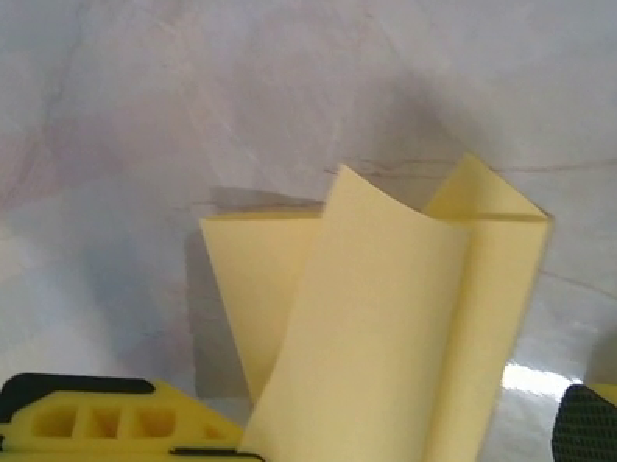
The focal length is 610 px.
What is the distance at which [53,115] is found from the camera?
185 mm

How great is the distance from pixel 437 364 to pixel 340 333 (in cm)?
1.7

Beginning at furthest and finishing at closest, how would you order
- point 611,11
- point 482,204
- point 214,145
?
point 214,145, point 482,204, point 611,11

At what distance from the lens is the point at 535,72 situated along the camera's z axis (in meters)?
0.09

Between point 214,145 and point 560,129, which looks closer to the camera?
point 560,129

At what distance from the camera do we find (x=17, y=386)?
0.15 meters

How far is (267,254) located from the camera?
13.8 cm

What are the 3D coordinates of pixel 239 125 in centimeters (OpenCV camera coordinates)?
(-1.5, -2.3, 13.1)

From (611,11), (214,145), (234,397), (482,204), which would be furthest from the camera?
(234,397)

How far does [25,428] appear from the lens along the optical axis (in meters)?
0.14

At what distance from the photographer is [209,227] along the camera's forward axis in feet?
0.49

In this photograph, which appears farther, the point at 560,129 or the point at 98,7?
the point at 98,7

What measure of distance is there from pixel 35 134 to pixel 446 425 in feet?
0.52

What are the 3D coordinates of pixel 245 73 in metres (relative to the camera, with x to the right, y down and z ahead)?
(-0.013, -0.032, 0.124)

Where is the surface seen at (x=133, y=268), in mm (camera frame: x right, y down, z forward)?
(-54, 12, 186)

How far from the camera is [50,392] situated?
6.06 inches

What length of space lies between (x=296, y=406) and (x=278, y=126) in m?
0.06

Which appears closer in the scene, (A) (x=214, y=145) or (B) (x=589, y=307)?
(B) (x=589, y=307)

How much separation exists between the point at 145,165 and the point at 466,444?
0.10 m

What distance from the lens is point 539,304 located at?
0.10m

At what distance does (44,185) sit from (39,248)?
34mm

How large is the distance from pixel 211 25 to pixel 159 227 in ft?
0.21

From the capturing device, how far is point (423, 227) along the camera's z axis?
0.10m
